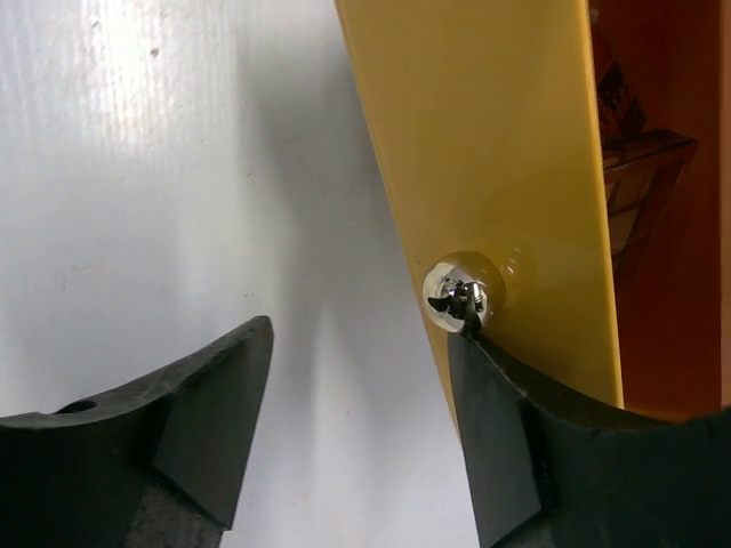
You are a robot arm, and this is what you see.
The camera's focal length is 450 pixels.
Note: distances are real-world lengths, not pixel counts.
The direct distance between the point at x=487, y=17 and the point at x=155, y=429 works out to 0.105 m.
From where the picture was taken, the point at x=478, y=461 is about 0.108 m away.
distance from the point at x=224, y=265 to the point at x=471, y=211 is roughly 0.146 m
The point at x=158, y=356 sits 0.218 m from the camera.
The vector from the point at x=493, y=83 to the point at x=478, y=461 has a length of 0.090 m.
The point at x=155, y=429 sits 0.074 m from the camera.
As for the point at x=224, y=265 and the point at x=487, y=17, the farther away is the point at x=224, y=265.
